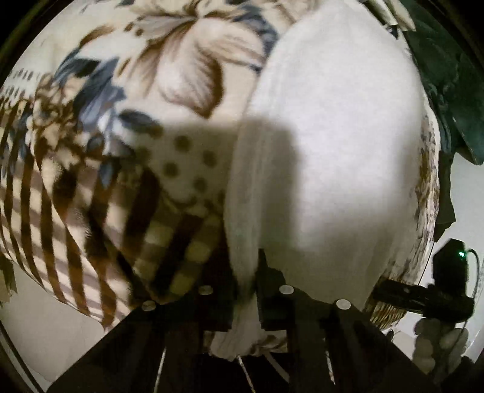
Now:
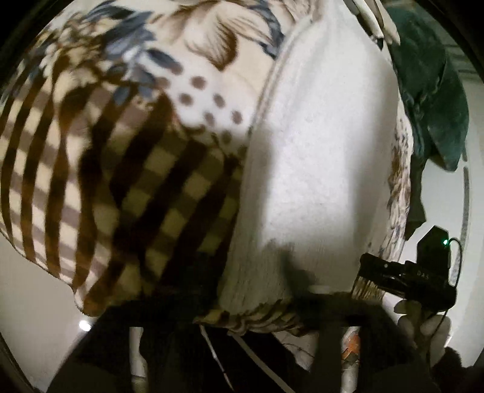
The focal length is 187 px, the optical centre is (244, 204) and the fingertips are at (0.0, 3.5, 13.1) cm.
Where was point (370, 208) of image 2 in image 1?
[394, 225]
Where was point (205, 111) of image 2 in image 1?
[194, 178]
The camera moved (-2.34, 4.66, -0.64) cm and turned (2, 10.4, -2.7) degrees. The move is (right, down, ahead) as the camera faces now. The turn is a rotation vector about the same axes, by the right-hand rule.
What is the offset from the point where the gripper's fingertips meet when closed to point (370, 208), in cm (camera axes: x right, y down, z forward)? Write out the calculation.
In image 1: (394, 225)
Lens distortion: too large to triangulate
Depth by eye ≈ 24.4 cm
Right of the camera ≈ 19.7 cm
Down from the camera ≈ 0.5 cm
Offset = (right, down, depth) − fingertips = (19.7, 0.5, 24.4) − (0.0, 3.5, 13.1) = (19.7, -3.0, 11.3) cm
Would closing now pinch that exact spot? no
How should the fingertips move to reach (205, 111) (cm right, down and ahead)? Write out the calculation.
In image 1: (194, 178)
Lens distortion: too large to triangulate
Depth by eye ≈ 11.1 cm
Right of the camera ≈ -2.6 cm
Down from the camera ≈ -6.2 cm
Offset = (right, down, depth) − fingertips = (-2.6, -6.2, 11.1) − (0.0, 3.5, 13.1) = (-2.6, -9.7, -2.0) cm
Would closing now pinch that exact spot? no
